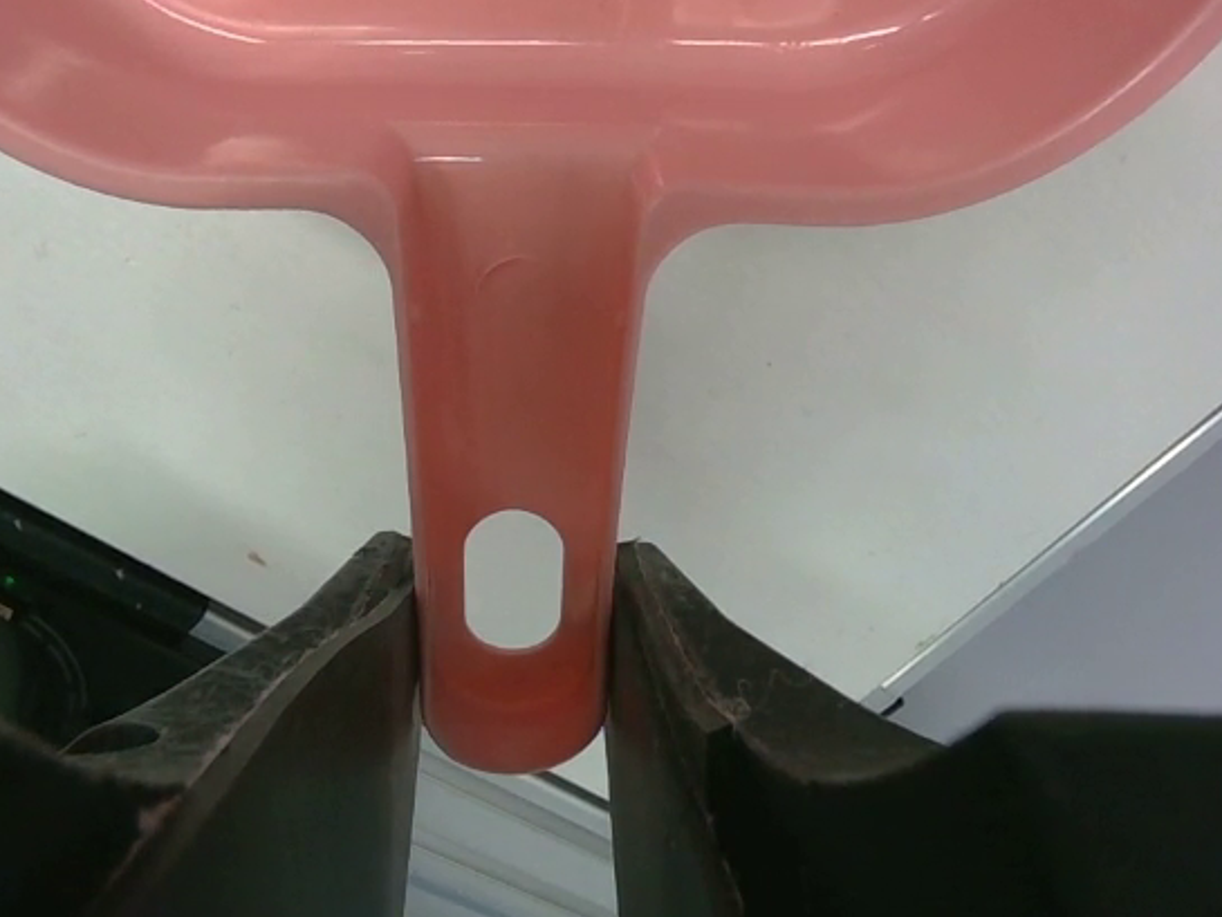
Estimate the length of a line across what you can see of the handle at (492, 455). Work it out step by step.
Real size ~ 2.4 cm
Opposite edges: (409, 455), (622, 455)
Size in the image = 622 - 409 = 213 px
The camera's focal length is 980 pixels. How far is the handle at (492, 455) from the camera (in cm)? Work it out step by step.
Depth = focal length * real size / size in the image = 980 * 2.4 / 213 = 11.0 cm
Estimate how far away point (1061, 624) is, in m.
0.327
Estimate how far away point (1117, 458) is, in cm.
29.0
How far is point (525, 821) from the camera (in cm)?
33.5
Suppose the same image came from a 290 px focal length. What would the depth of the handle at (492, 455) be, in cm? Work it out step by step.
Depth = focal length * real size / size in the image = 290 * 2.4 / 213 = 3.3 cm
